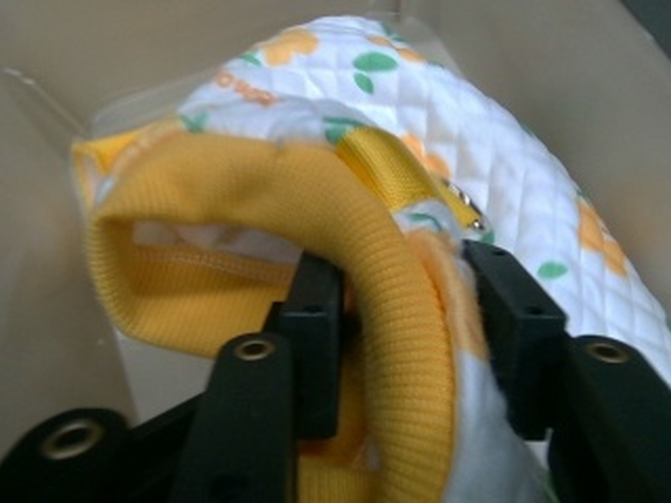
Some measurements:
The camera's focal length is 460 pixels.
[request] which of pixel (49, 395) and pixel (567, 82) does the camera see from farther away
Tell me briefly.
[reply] Depth comparison of pixel (49, 395) and pixel (567, 82): the farther is pixel (567, 82).
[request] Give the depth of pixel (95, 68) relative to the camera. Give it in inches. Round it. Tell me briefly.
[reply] The depth of pixel (95, 68) is 7 inches.
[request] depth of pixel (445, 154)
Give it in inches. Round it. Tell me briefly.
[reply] From the lens, pixel (445, 154) is about 6 inches away.
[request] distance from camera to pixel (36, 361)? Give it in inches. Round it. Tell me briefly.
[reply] The range from the camera to pixel (36, 361) is 5 inches.
